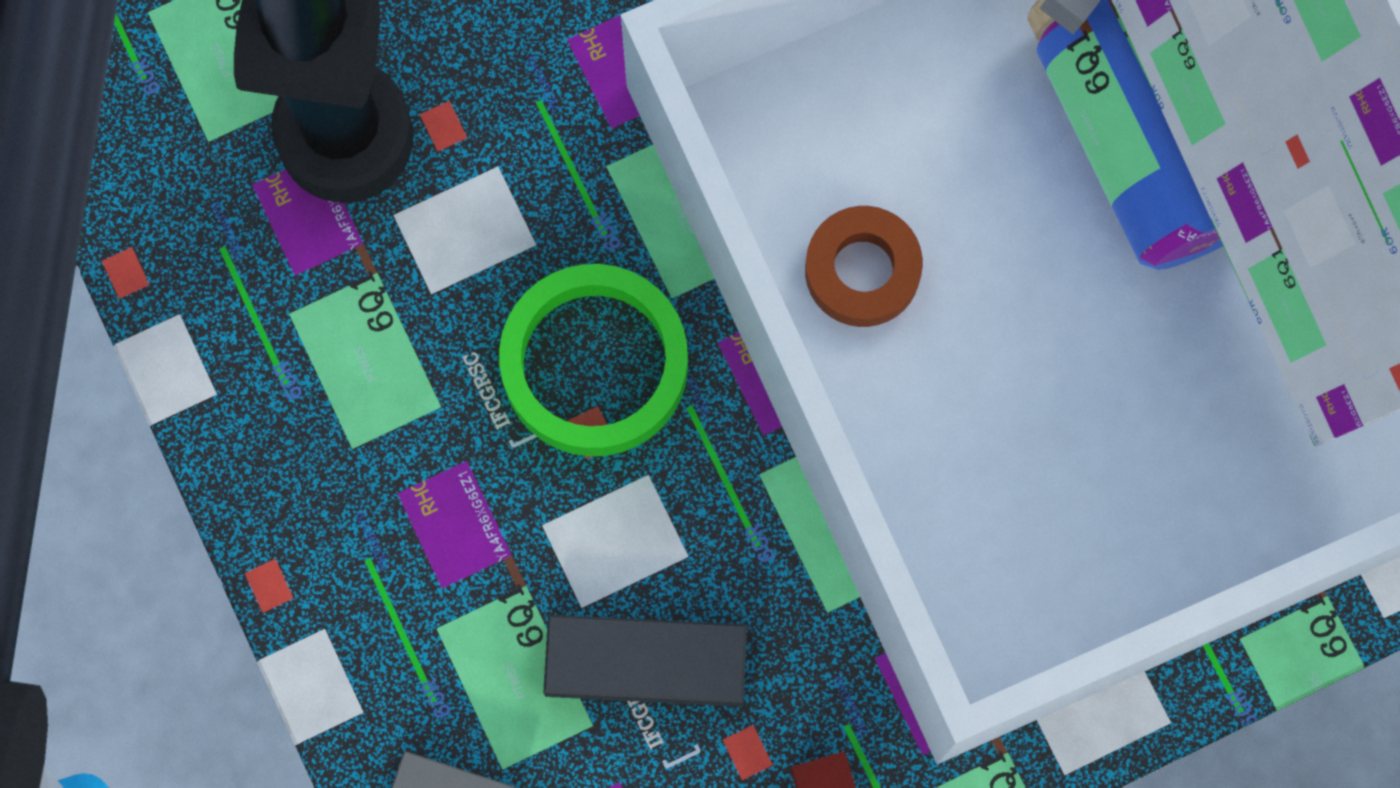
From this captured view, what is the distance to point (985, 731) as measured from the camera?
146.9 cm

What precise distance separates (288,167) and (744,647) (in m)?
0.349

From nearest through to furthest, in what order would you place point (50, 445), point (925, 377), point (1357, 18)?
point (1357, 18)
point (925, 377)
point (50, 445)

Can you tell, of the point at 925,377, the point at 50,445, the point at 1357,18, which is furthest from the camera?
the point at 50,445

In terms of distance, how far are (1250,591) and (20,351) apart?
71.1cm

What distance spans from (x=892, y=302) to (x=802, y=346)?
0.119 metres

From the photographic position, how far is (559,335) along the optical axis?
5.309 feet

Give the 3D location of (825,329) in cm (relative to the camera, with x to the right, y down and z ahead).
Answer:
(6.7, -3.4, 161.6)

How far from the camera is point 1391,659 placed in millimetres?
2246

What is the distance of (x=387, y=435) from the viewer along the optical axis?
160.7 cm

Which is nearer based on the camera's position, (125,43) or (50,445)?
(125,43)

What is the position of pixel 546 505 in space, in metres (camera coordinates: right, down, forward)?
(-0.081, 0.059, 1.600)

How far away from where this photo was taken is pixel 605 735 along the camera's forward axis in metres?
1.575

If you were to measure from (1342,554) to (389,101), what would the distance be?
54.7 cm

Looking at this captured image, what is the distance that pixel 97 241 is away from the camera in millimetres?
1629

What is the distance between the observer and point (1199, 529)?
1594 millimetres

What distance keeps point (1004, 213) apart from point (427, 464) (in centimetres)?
33.6

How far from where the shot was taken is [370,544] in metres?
1.596

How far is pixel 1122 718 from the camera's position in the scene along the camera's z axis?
1.576 metres

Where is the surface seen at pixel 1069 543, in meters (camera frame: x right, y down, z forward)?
(0.194, 0.078, 1.592)

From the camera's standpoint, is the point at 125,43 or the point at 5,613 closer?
the point at 5,613

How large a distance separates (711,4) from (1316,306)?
1.103 ft

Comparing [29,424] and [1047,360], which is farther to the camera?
[1047,360]
